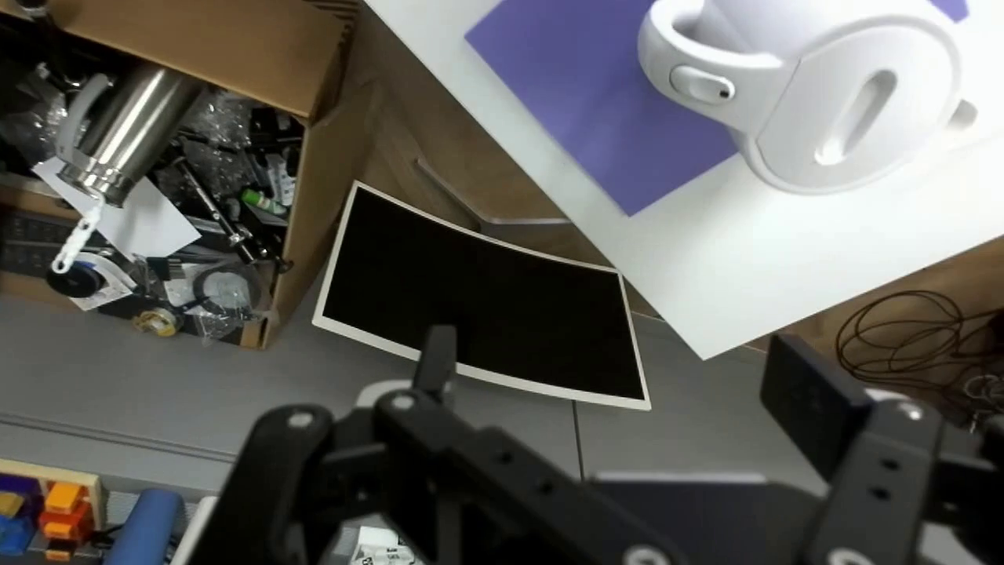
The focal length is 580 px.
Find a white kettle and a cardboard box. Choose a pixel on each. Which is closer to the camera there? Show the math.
White kettle: at (827, 75), depth ≈ 32.1 cm
Cardboard box: at (260, 45), depth ≈ 83.4 cm
Compare the depths: 32.1 < 83.4
Closer: white kettle
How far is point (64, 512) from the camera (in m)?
0.912
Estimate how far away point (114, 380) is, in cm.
100.4
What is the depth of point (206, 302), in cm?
103.9
